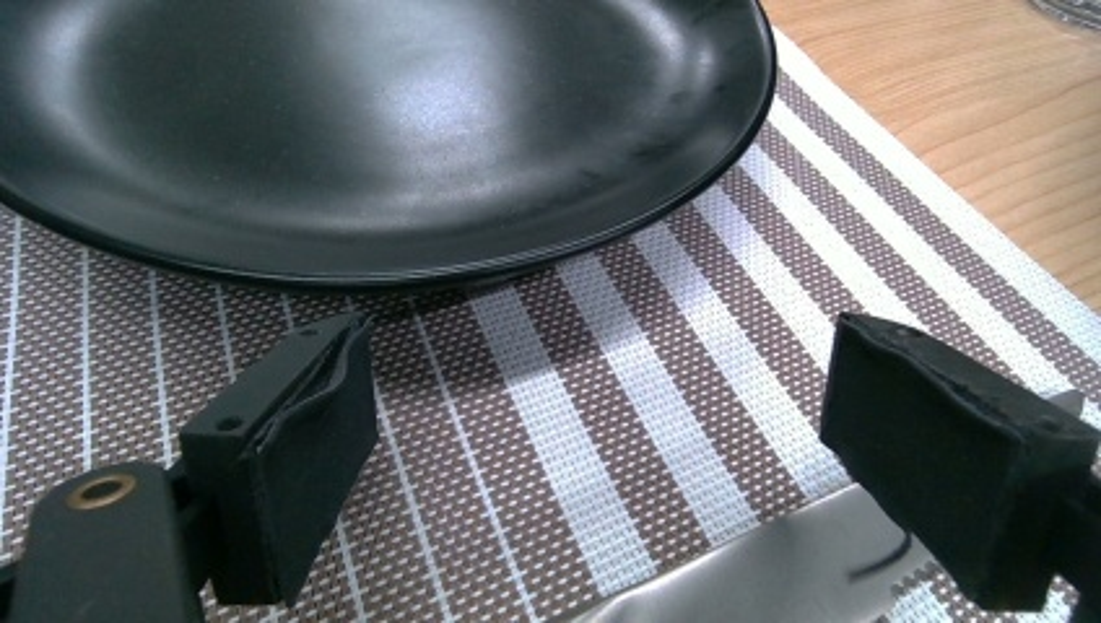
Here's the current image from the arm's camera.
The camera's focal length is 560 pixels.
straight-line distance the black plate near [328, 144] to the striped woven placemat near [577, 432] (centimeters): 9.7
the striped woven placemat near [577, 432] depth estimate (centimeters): 11.3
